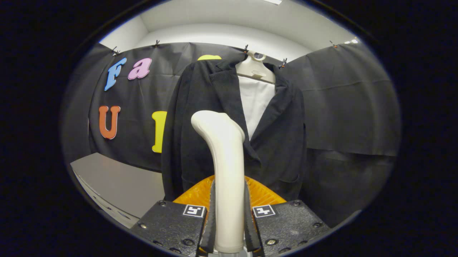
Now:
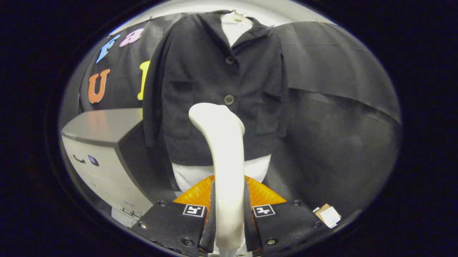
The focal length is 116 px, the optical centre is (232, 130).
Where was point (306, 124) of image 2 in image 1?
[320, 182]
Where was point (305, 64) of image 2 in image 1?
[323, 118]
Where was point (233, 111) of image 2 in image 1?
hidden
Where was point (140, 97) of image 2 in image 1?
[156, 150]
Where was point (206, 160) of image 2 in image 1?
hidden
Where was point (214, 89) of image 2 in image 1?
hidden
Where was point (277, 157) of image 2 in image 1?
hidden
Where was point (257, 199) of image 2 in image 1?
on the gripper
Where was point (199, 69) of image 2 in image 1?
hidden
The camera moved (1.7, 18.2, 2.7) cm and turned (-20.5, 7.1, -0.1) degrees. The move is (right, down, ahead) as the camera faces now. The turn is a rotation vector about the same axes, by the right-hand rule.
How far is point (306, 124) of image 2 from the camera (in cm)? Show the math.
Same point in image 1: (320, 182)
Lens distortion: too large to triangulate
Estimated depth ≈ 52.1 cm
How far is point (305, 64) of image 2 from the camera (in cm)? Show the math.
Same point in image 1: (323, 118)
Lens distortion: too large to triangulate
Estimated depth ≈ 43.3 cm
